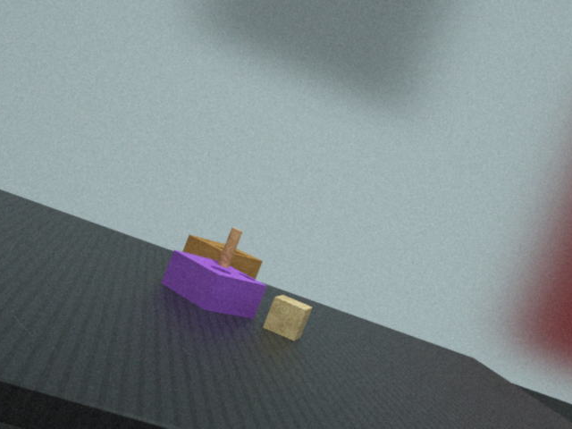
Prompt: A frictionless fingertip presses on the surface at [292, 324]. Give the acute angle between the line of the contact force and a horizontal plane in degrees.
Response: 0 degrees

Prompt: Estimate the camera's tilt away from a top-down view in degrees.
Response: 89 degrees

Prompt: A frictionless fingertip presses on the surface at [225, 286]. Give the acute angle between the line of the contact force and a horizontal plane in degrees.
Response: 0 degrees

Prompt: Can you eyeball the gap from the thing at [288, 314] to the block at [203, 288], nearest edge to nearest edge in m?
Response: 0.03 m

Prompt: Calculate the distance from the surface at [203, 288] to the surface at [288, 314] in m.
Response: 0.13 m

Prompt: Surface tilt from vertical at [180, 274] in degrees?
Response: 0 degrees

